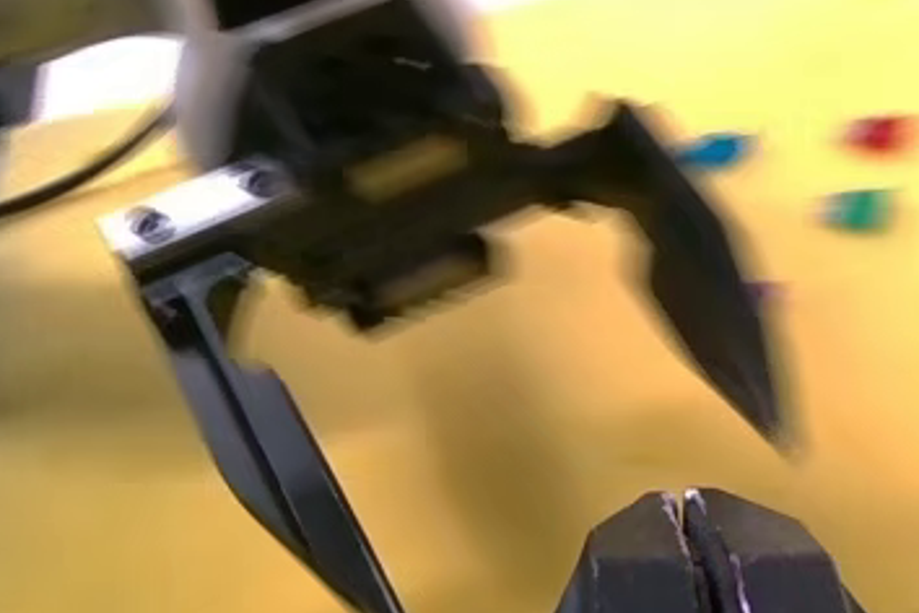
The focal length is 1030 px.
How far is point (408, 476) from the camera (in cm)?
24.2
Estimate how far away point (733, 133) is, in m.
0.351
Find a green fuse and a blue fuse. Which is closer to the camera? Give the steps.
Green fuse: at (860, 209), depth ≈ 31.0 cm
Blue fuse: at (715, 149), depth ≈ 34.4 cm
Compare the depths: 31.0 < 34.4
Answer: green fuse
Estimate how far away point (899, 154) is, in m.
0.335
